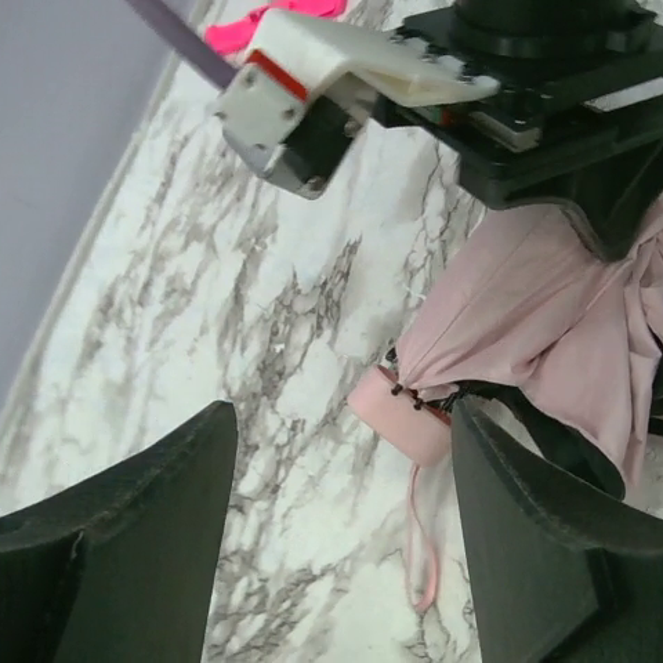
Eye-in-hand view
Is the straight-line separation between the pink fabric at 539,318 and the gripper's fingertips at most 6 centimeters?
no
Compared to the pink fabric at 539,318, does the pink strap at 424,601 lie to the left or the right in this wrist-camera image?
left
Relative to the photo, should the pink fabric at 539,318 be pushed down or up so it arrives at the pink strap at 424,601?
down
